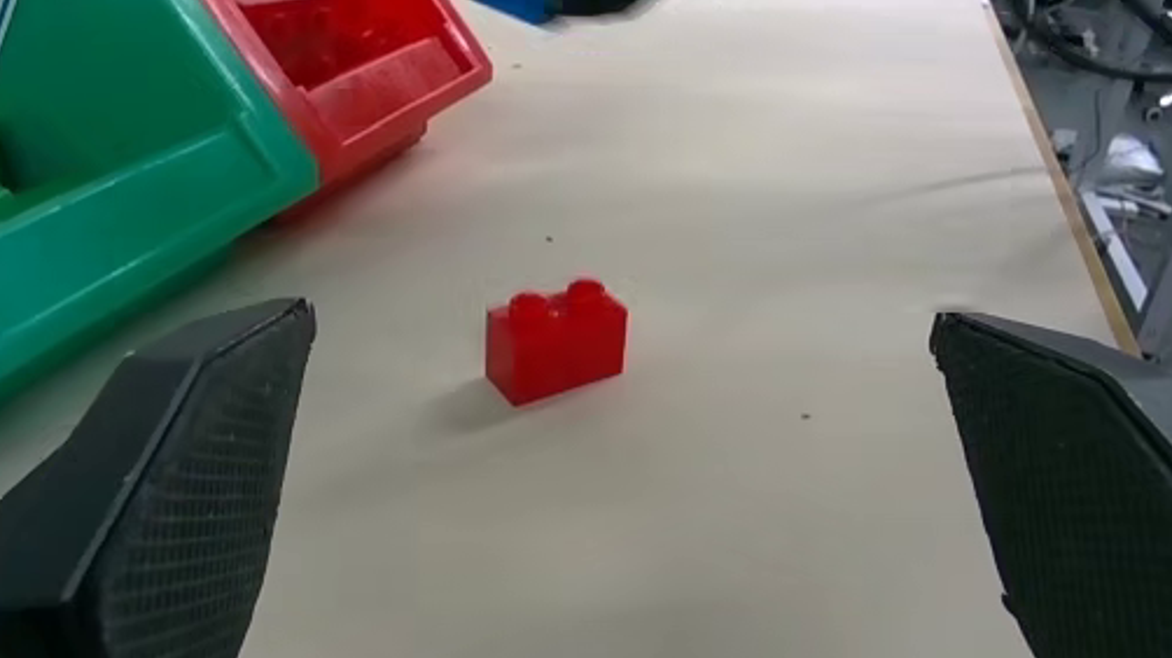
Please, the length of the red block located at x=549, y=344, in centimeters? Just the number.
3.6
